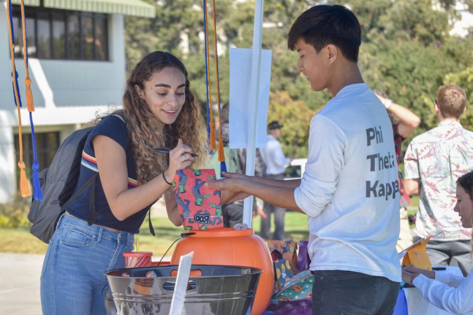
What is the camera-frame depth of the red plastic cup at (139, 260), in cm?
482.9
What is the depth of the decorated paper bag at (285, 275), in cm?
612.7
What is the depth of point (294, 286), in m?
5.564
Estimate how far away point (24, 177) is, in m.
5.518
